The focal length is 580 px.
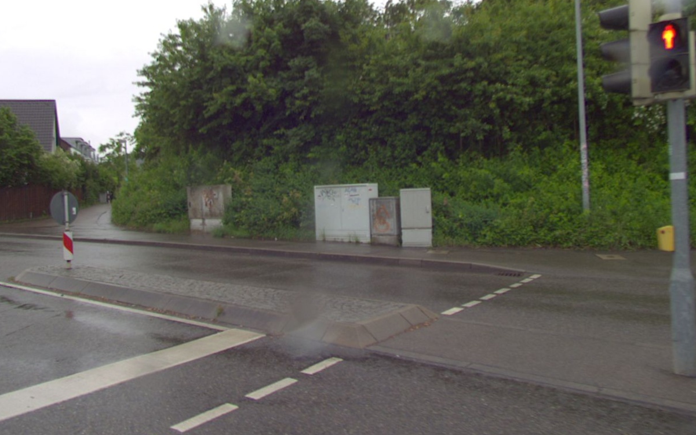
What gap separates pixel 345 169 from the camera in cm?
1949

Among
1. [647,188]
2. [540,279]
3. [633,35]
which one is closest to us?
[633,35]

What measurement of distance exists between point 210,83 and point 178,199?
470 cm

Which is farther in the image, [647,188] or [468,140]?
[468,140]

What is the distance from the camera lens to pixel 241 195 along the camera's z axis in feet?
63.6

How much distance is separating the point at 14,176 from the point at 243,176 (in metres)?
14.5

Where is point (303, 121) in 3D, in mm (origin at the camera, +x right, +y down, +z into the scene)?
(-1683, -3512, 21603)

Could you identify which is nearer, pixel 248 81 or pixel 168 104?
pixel 248 81

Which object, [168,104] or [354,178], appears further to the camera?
[168,104]

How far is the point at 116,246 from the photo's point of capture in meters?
16.8

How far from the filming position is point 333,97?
738 inches

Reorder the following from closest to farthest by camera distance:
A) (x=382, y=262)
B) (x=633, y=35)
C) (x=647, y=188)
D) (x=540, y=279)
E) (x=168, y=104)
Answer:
(x=633, y=35) → (x=540, y=279) → (x=382, y=262) → (x=647, y=188) → (x=168, y=104)

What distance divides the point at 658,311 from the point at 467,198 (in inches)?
205

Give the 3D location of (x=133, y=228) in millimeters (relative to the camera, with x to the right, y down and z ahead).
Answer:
(-8296, 450, 21710)

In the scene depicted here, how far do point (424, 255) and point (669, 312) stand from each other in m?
5.71

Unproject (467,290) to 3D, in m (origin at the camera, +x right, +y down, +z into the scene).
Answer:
(2.99, 1.79, 15.12)

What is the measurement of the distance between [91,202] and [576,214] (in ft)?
112

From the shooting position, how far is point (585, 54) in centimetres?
1829

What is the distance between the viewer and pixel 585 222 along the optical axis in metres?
15.0

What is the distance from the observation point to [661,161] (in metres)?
16.9

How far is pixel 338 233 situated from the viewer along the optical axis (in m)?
16.1

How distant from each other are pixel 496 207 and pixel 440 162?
3.15m

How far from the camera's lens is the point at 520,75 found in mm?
16967
